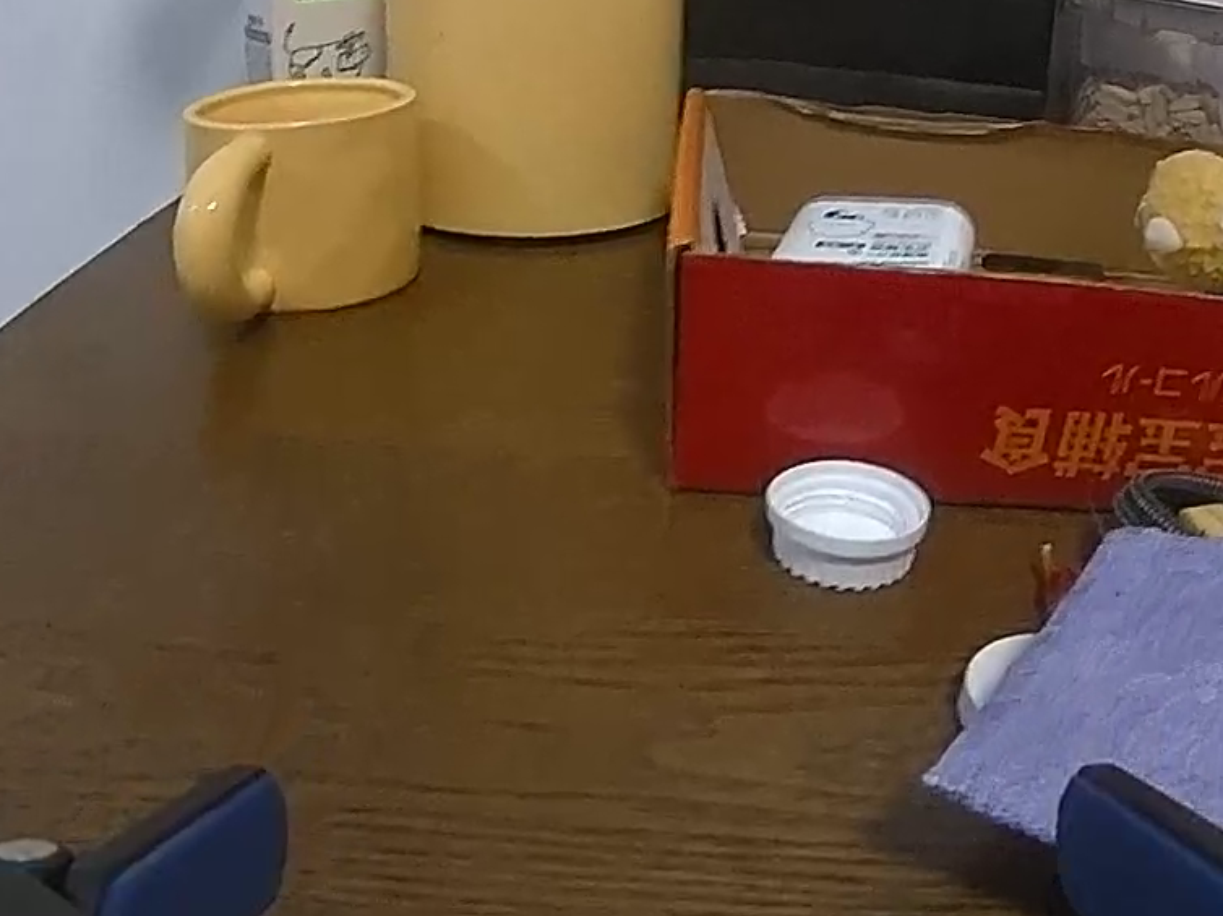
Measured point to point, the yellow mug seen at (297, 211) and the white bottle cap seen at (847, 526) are 248mm apart.
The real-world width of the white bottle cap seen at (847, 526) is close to 38mm.
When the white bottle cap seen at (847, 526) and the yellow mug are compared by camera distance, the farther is the yellow mug.
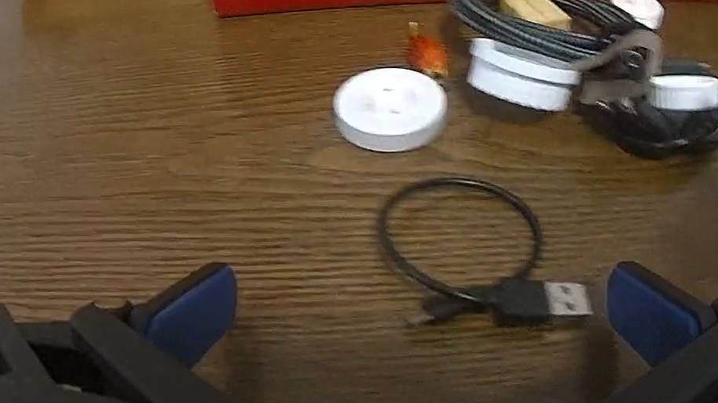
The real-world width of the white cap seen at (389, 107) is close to 41mm.
